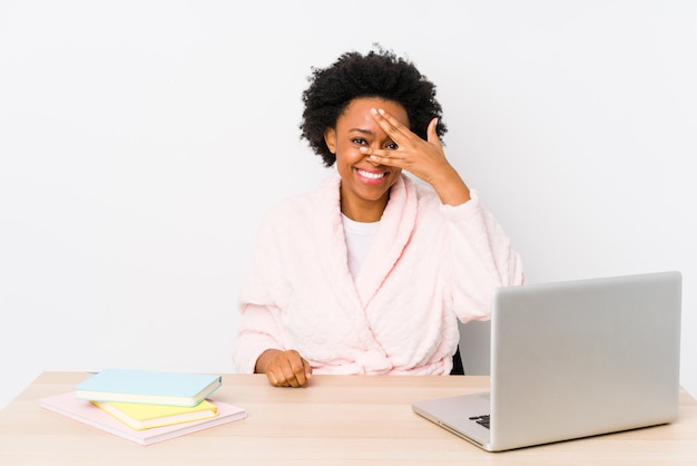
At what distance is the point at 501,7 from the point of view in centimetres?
288

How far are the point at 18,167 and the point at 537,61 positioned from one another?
173 centimetres

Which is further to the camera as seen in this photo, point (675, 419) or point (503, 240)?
point (503, 240)

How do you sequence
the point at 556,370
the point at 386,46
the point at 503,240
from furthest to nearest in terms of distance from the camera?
the point at 386,46 → the point at 503,240 → the point at 556,370

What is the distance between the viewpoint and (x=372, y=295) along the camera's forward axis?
89.5 inches

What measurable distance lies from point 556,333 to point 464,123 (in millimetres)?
1612

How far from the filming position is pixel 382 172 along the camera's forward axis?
7.57 ft

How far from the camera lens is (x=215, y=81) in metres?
2.92

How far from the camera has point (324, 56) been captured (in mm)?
2898

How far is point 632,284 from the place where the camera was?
1492 millimetres

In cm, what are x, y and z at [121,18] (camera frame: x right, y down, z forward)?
(-73, -69, 289)

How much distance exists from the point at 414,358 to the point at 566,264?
97 centimetres

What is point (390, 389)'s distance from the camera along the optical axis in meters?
1.83

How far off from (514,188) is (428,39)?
0.57 meters

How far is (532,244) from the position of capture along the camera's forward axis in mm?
3014

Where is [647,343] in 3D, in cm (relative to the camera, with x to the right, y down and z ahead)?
(51, 19, 153)

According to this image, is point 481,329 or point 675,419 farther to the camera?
point 481,329

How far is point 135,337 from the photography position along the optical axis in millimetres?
3057

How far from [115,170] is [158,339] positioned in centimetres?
59

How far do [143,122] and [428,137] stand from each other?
1094mm

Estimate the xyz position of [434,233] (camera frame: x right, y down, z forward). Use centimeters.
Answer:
(22, 0, 234)

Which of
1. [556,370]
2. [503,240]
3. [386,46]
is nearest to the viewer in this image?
[556,370]

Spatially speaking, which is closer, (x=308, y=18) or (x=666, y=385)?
(x=666, y=385)
